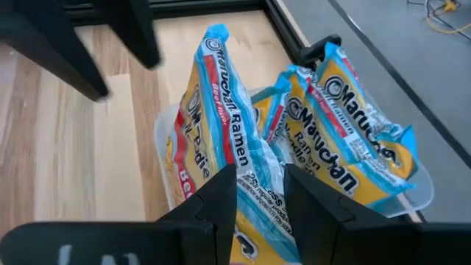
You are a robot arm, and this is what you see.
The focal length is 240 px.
Align with the packet located at (215, 140): left or right? Answer: Should be left.
